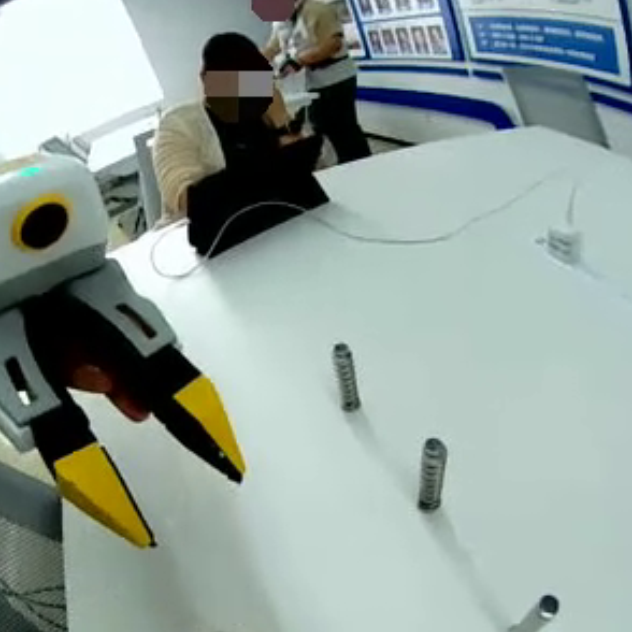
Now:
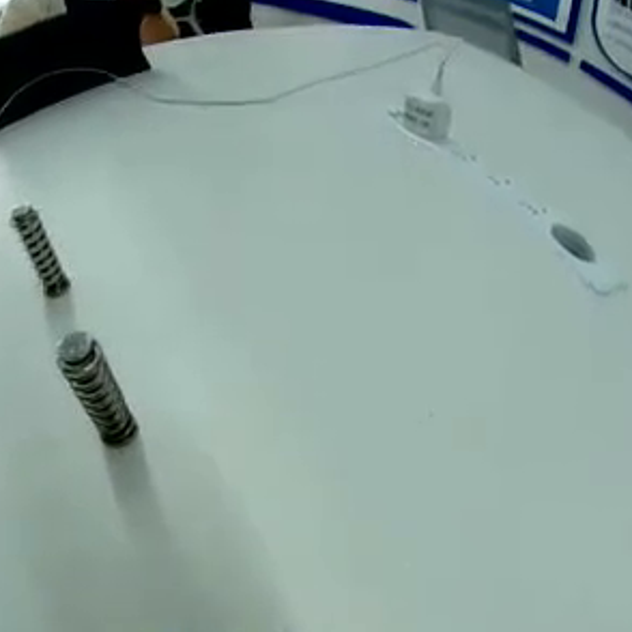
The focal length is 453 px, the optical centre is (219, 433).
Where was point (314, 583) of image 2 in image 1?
[556, 581]
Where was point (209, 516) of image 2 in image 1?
[494, 549]
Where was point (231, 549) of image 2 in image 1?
[508, 566]
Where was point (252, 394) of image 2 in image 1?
[504, 474]
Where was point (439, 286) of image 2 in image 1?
[597, 391]
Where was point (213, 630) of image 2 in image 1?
[505, 615]
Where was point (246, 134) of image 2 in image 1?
[440, 273]
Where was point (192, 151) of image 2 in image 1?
[407, 291]
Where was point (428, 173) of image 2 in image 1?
[574, 296]
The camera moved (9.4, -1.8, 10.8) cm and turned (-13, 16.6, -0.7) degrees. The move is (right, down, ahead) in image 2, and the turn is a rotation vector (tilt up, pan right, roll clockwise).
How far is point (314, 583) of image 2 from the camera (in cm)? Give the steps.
Match in image 1: (556, 581)
Lens distortion: too large to triangulate
Estimated depth ≈ 15.3 cm
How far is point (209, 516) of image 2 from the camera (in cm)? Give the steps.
Match in image 1: (494, 549)
Lens distortion: too large to triangulate
Estimated depth ≈ 16.8 cm
